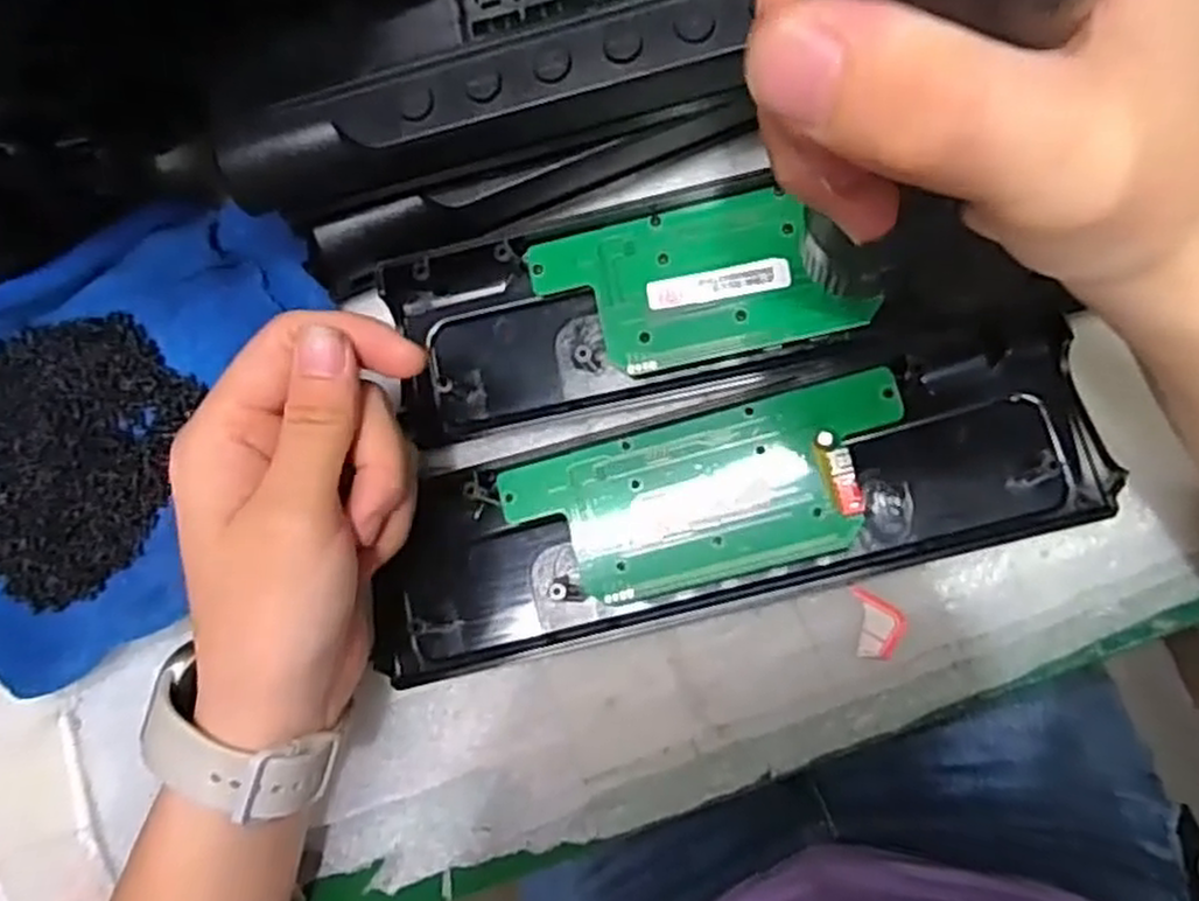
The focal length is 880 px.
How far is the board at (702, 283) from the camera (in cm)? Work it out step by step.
Edge pixels: (525, 256), (880, 305)
Real size ~ 12.6 cm
Size in pixels = sqrt((880 - 525)**2 + (305 - 256)**2) = 358 px
Depth = focal length * real size / size in pixels = 880 * 12.6 / 358 = 31.0 cm
